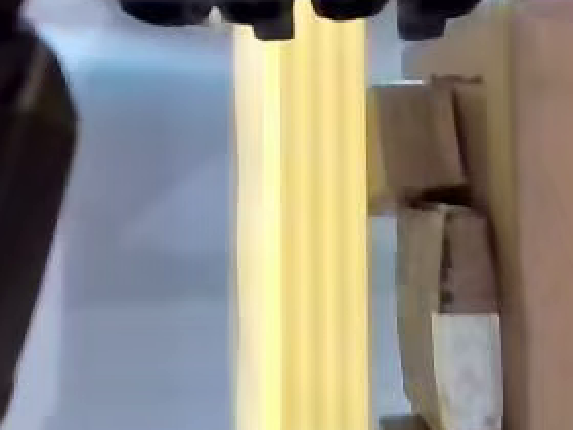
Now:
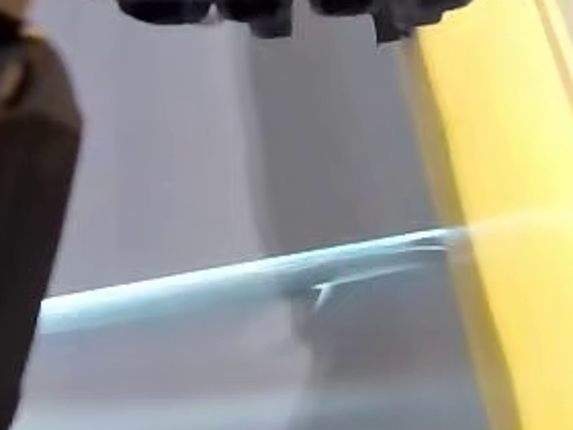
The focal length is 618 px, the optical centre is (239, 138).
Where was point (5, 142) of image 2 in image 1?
on the gripper
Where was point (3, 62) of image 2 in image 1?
on the gripper
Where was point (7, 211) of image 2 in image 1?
on the gripper
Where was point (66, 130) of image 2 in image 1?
on the gripper
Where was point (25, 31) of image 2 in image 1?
on the gripper
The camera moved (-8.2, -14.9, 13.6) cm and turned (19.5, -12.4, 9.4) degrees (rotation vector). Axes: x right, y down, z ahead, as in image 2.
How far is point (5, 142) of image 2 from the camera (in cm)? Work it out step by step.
Match in image 1: it moves with the camera, so can't triangulate
Depth ~ 5.8 cm
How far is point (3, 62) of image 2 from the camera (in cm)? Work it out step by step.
Match in image 1: it moves with the camera, so can't triangulate
Depth ~ 5.6 cm
